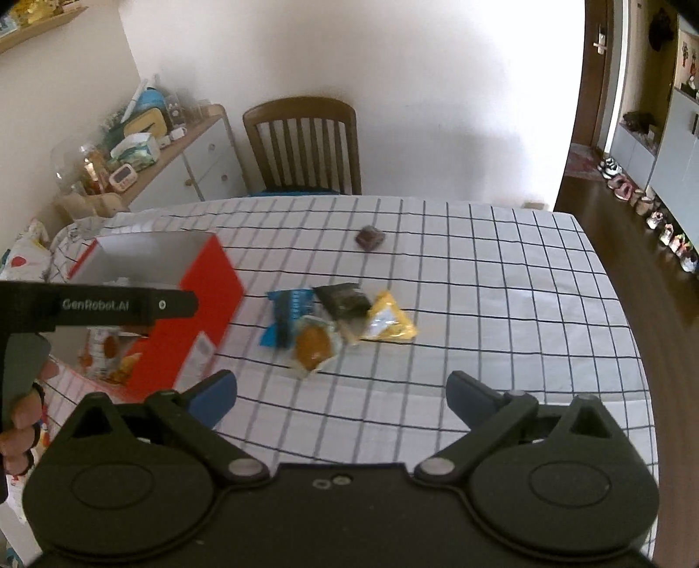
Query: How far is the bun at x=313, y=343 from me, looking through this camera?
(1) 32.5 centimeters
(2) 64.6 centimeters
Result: 1
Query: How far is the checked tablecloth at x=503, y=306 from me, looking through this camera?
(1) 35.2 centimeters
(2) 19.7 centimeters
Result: 1
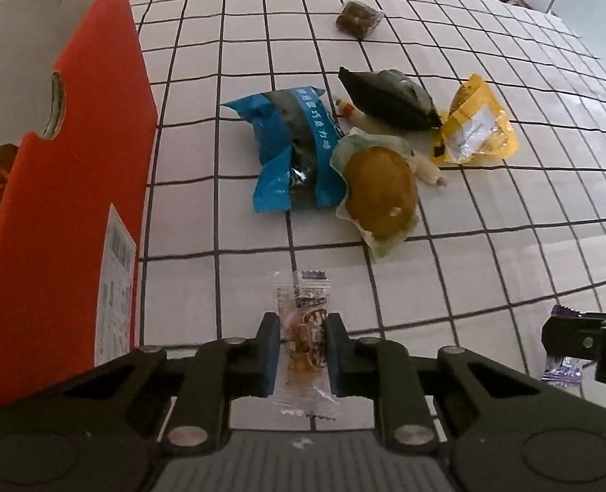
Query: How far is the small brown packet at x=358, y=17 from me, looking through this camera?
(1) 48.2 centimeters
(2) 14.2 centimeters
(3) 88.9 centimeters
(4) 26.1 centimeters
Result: 4
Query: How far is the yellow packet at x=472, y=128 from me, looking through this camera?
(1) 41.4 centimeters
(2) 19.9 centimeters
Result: 2
